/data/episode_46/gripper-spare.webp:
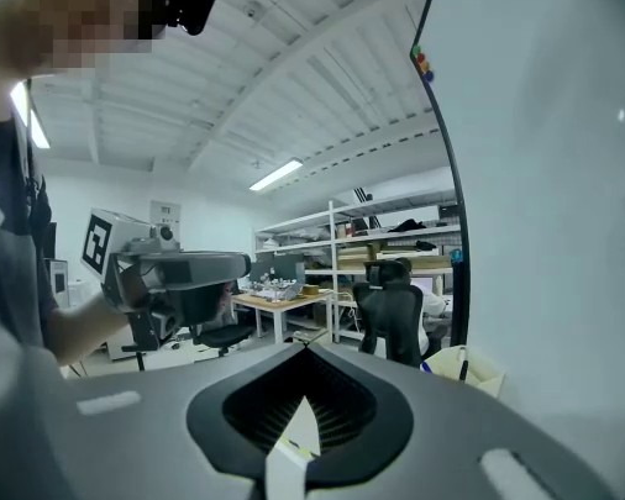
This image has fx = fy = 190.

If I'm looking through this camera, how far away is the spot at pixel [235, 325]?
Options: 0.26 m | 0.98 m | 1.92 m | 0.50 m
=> 1.92 m
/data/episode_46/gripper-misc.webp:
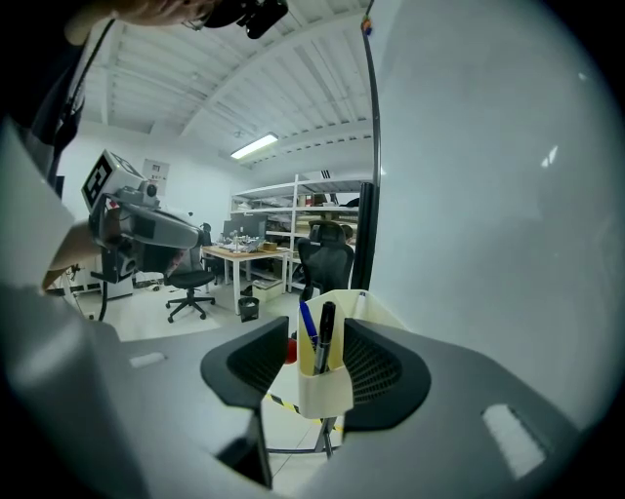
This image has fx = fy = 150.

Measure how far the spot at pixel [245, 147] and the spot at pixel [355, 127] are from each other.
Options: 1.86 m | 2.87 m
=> 1.86 m
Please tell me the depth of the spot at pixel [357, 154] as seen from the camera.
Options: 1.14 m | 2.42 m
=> 2.42 m
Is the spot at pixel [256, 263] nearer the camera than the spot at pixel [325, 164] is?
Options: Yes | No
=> No
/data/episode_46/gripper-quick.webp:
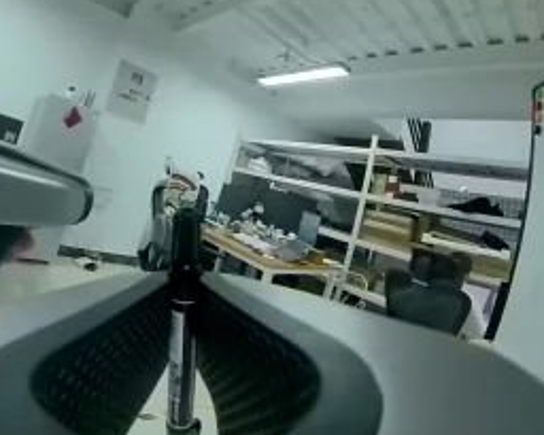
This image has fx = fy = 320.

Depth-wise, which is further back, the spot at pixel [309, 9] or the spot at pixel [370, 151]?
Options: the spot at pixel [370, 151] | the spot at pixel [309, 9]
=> the spot at pixel [370, 151]
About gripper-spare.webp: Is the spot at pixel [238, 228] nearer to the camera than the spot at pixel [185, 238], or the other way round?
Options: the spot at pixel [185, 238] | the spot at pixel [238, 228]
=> the spot at pixel [185, 238]
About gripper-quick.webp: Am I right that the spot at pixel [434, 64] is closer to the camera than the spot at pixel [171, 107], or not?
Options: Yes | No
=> Yes
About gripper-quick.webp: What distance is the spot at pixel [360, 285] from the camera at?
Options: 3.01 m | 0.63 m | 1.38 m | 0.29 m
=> 3.01 m
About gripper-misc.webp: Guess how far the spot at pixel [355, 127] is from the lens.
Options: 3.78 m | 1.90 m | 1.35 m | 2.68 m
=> 1.90 m
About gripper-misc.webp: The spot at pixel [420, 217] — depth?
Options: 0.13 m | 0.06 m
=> 0.13 m
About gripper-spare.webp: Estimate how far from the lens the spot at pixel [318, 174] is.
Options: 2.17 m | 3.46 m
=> 3.46 m
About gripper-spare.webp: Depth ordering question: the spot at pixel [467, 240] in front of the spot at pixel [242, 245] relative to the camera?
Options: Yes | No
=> Yes
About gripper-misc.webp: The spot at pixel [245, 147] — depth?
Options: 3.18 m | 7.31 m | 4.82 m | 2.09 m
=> 2.09 m
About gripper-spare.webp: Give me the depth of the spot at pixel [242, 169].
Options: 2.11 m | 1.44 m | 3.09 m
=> 3.09 m
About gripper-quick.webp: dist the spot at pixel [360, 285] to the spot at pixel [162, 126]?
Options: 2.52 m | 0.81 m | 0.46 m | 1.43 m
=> 2.52 m
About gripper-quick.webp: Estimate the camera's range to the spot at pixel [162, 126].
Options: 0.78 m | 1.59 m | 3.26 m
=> 3.26 m
